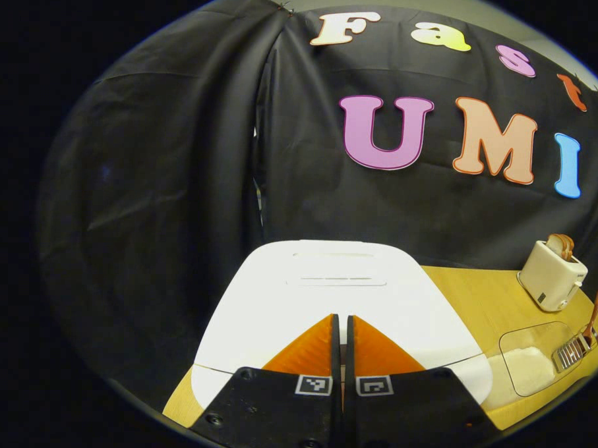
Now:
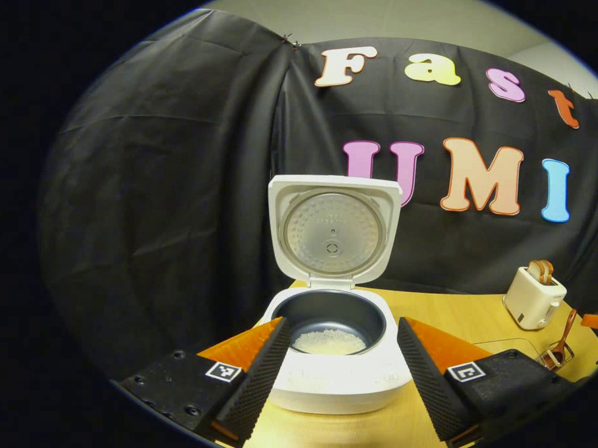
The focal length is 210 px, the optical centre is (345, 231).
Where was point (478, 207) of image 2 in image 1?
[493, 171]
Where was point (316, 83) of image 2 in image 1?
[312, 42]
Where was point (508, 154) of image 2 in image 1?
[522, 121]
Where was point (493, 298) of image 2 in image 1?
[507, 274]
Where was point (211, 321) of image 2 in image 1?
[187, 307]
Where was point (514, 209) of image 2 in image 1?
[528, 179]
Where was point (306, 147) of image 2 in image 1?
[297, 101]
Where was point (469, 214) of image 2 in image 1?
[482, 179]
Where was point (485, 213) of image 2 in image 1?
[499, 180]
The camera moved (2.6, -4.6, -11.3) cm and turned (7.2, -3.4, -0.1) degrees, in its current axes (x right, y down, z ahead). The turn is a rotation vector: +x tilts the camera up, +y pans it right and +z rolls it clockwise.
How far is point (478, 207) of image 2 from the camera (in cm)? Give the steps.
In image 1: (493, 171)
Lens distortion: too large to triangulate
Depth ≈ 62.6 cm
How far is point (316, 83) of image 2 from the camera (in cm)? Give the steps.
In image 1: (312, 42)
Lens distortion: too large to triangulate
Depth ≈ 66.2 cm
